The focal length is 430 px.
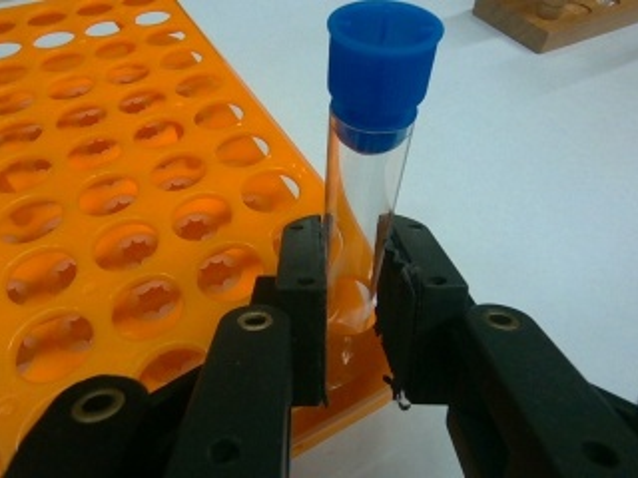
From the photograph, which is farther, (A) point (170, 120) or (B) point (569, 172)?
(B) point (569, 172)

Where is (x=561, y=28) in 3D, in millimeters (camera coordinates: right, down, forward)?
(159, -138, 285)

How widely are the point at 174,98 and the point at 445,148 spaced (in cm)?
13.7

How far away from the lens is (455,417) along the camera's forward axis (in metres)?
0.076

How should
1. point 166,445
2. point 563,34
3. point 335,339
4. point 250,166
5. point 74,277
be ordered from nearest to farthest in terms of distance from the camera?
1. point 166,445
2. point 335,339
3. point 74,277
4. point 250,166
5. point 563,34

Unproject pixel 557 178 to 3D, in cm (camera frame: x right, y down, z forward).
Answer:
(11.8, -3.0, 21.6)

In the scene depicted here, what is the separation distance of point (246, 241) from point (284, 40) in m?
0.218

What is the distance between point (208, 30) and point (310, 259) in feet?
0.896

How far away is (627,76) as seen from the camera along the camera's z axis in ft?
0.906

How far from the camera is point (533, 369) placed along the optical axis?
0.199ft

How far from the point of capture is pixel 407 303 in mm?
79

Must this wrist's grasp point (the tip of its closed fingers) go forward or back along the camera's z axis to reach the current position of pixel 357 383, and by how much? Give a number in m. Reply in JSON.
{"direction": "back", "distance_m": 0.021}

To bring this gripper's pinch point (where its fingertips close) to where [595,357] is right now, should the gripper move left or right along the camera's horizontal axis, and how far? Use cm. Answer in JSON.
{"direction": "right", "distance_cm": 9.2}

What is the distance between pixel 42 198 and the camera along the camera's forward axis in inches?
5.19

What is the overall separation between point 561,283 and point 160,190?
157mm

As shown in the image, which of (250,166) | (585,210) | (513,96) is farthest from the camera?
(513,96)

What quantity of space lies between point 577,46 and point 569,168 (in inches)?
5.30

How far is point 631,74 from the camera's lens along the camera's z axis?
0.279 metres

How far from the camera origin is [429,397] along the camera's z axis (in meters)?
0.081

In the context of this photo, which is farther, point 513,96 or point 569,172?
point 513,96

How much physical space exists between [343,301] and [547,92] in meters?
0.241

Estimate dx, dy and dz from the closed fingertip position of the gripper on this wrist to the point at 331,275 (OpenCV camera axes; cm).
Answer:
(-0.5, 0.0, -2.8)

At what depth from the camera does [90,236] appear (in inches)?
4.83

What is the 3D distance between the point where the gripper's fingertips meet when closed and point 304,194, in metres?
0.034

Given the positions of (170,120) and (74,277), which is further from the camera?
(170,120)

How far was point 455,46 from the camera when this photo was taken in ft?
0.969

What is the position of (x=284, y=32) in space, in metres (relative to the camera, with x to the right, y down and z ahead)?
(-0.025, -0.144, 0.302)
